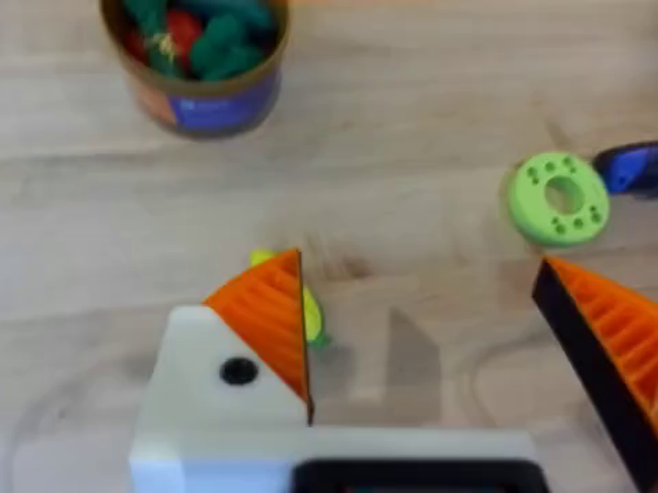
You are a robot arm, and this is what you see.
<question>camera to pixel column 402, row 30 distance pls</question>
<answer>About 50.7 cm from the camera.</answer>
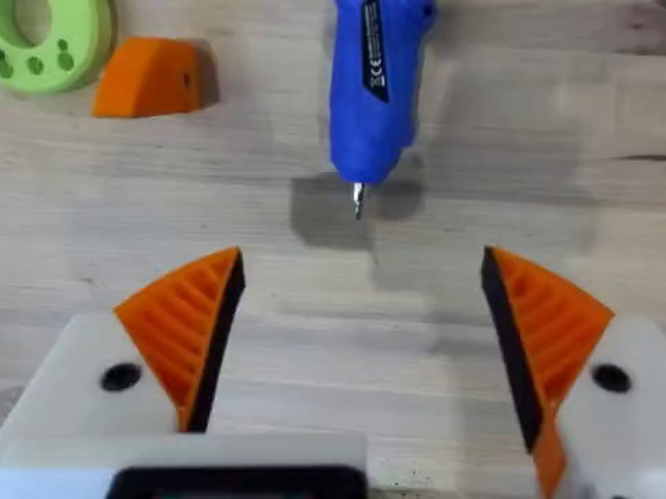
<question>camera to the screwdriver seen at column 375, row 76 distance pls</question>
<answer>About 26.1 cm from the camera.</answer>
